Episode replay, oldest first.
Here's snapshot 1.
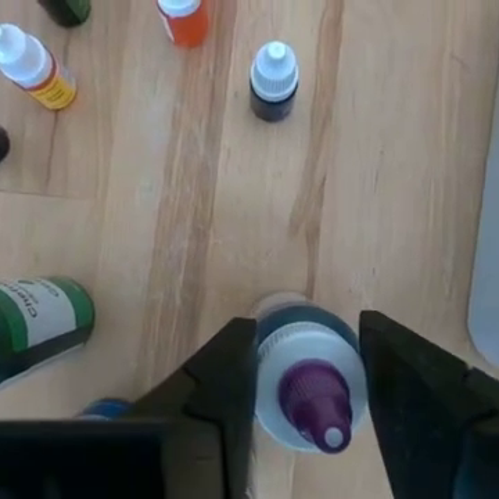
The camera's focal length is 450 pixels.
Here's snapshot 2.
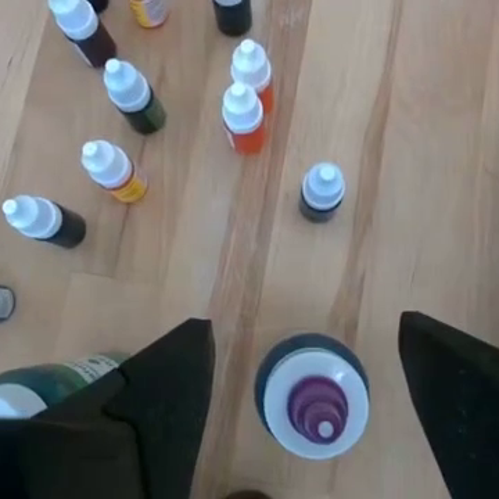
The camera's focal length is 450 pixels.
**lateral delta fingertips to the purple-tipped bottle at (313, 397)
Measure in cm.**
right by 0.4 cm

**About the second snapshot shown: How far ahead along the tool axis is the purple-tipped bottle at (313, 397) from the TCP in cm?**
1.6 cm

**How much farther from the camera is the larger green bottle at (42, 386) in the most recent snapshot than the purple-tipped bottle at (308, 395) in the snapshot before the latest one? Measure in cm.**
4.6 cm

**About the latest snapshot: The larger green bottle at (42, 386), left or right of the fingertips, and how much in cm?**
left by 7.8 cm

